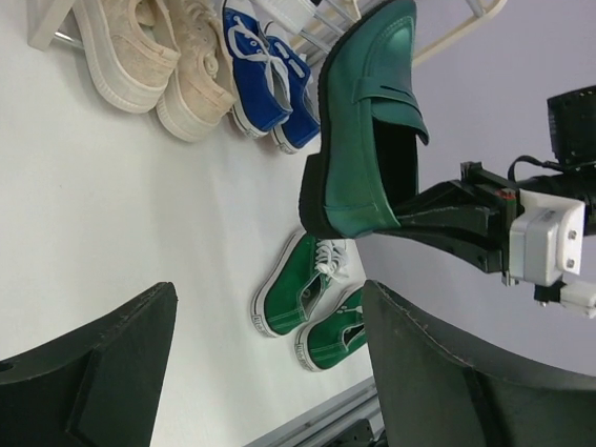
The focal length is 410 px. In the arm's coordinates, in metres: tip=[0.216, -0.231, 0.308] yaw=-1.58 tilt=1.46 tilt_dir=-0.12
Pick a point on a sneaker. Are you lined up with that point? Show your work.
Sneaker: pixel (131, 54)
Spot straight below the gripper: (9, 394)
Error right in the image ≈ -0.012 m (measured parallel to the ground, though from here the point appears right of the landing spot)
Error up in the image ≈ 0.323 m
Image right, in the arm's axes = (cos(yaw), sin(yaw)) = (cos(-1.58), sin(-1.58)) = (-0.009, -1.000)
Image up, in the arm's axes = (-sin(yaw), cos(yaw)) = (1.000, -0.009)
Move = error right × image right + error up × image up = -0.012 × (-0.009, -1.000) + 0.323 × (1.000, -0.009) = (0.323, 0.009) m
New position = tip + move = (0.216, -0.231) + (0.323, 0.009) = (0.539, -0.222) m
Length of the move = √(0.323² + 0.009²) = 0.323 m
Lined up (within 0.02 m)? 0.323 ≥ 0.02, so no
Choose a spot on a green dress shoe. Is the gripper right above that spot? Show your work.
Green dress shoe: pixel (363, 170)
Spot straight below the gripper: (9, 394)
Error right in the image ≈ 0.182 m
Error up in the image ≈ 0.201 m
Image right, in the arm's axes = (cos(yaw), sin(yaw)) = (cos(-1.58), sin(-1.58)) = (-0.009, -1.000)
Image up, in the arm's axes = (-sin(yaw), cos(yaw)) = (1.000, -0.009)
Move = error right × image right + error up × image up = 0.182 × (-0.009, -1.000) + 0.201 × (1.000, -0.009) = (0.199, -0.184) m
New position = tip + move = (0.216, -0.231) + (0.199, -0.184) = (0.415, -0.415) m
Length of the move = √(0.199² + (-0.184)²) = 0.271 m
Lined up (within 0.02 m)? 0.271 ≥ 0.02, so no
